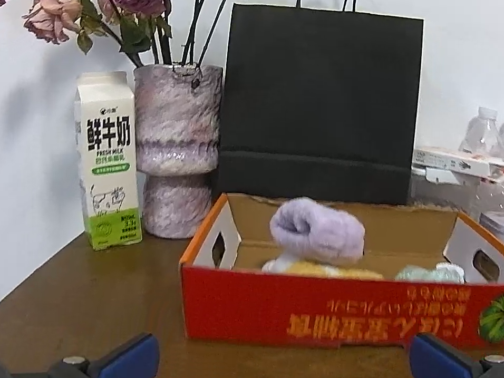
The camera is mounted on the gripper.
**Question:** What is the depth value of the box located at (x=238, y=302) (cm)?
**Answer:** 30.5 cm

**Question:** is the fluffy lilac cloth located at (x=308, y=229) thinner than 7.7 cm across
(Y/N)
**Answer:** Y

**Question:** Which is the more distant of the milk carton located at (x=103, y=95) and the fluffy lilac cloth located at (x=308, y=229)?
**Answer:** the milk carton

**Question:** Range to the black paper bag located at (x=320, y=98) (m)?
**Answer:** 0.475 m

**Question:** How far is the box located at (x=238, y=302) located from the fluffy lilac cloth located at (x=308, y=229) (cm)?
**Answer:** 9.0 cm

